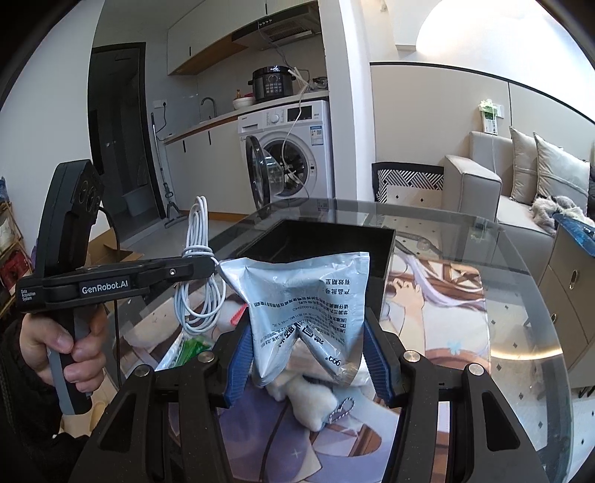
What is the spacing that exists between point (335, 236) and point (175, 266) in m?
0.228

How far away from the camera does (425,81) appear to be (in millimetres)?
1055

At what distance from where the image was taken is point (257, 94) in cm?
118.4

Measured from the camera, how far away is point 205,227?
0.595 feet

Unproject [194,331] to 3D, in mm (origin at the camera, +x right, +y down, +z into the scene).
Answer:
(-100, 65, 173)

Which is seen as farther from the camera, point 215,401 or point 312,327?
point 312,327

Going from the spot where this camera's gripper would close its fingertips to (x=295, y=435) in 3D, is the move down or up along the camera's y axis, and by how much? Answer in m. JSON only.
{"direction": "down", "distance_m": 0.111}

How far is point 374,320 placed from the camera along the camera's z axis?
10.3cm

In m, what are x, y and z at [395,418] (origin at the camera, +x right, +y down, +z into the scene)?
(0.073, 0.138, 0.148)

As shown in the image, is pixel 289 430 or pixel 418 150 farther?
pixel 418 150

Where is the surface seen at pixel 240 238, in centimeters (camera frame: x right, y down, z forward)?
(-15.5, -4.3, 50.2)

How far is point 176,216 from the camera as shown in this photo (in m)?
2.121

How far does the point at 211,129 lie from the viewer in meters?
1.477

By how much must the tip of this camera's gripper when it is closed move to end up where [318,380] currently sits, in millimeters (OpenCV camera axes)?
(7, 69, 45)

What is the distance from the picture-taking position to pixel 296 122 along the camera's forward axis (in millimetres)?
1093

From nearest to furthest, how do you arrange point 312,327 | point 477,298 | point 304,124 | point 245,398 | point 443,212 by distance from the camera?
point 312,327 < point 245,398 < point 477,298 < point 443,212 < point 304,124

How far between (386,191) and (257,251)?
1.535 metres

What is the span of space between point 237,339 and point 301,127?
125.3cm

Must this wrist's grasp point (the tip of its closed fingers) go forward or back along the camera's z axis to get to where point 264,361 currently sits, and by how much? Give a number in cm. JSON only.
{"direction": "back", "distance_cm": 2.5}

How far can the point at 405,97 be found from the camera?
119.2cm

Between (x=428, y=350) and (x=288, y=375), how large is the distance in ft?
0.485

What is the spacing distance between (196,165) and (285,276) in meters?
2.082

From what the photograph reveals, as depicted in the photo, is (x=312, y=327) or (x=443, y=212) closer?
(x=312, y=327)

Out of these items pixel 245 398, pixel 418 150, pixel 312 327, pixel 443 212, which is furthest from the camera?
pixel 418 150

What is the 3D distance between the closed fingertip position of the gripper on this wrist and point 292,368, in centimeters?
6.8

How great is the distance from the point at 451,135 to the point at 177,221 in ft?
8.408

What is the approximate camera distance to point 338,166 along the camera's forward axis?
3.854ft
